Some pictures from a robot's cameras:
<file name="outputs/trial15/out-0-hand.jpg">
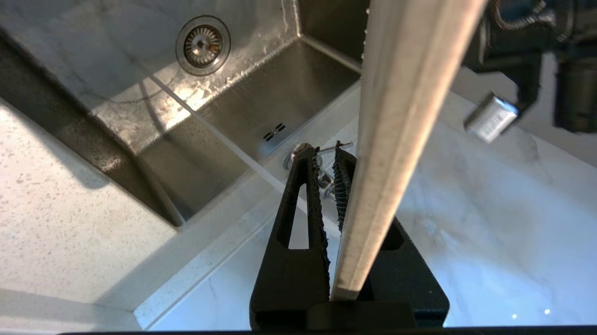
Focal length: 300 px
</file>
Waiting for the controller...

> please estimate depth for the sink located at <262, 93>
66.2 centimetres.
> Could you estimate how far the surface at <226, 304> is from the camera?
54.7 centimetres.
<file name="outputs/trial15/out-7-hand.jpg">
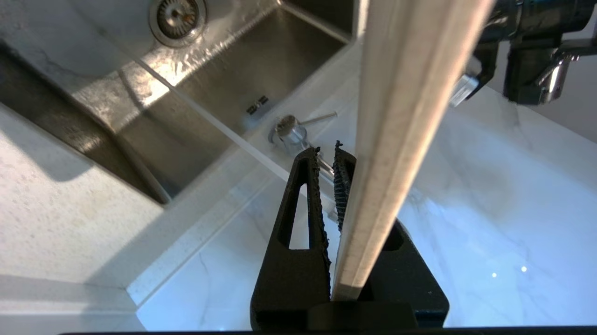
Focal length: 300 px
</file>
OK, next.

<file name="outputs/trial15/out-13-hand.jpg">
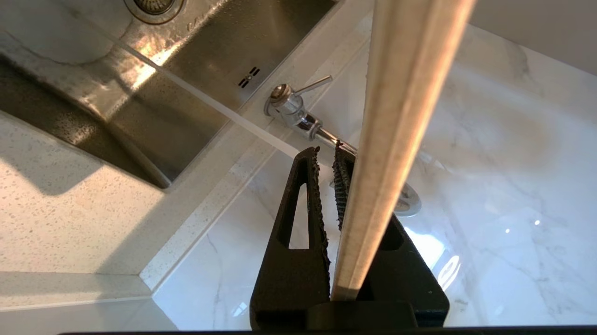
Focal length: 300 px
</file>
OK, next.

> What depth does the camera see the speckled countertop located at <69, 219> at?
37.0 centimetres.
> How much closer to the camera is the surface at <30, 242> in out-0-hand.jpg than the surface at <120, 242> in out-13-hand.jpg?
14.5 centimetres.
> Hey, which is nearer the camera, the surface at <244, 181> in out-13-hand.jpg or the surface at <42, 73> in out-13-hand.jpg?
The surface at <42, 73> in out-13-hand.jpg.
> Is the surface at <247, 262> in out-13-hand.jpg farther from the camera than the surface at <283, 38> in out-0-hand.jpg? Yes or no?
No.
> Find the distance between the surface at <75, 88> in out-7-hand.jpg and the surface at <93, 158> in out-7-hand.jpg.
19.8 centimetres.
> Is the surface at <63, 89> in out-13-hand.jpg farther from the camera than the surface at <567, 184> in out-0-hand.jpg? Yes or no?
No.
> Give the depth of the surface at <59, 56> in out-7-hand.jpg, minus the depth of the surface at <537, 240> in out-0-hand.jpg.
-11.3 centimetres.
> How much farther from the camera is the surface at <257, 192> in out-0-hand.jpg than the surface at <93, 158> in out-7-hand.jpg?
25.1 centimetres.
